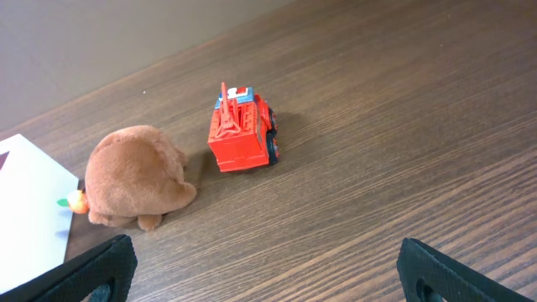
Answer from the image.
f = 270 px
Q1. Compared with the plush, is the red toy truck further right or left in the photo?
[1] left
[2] right
A1. [2] right

Q2. Image question: is the plush up or down from the red toy truck?
[1] down
[2] up
A2. [1] down

Q3. Is 30 cm of forward travel enough to carry the fingertips beyond the point where they line up with the red toy truck?
[1] No
[2] Yes
A3. [2] Yes

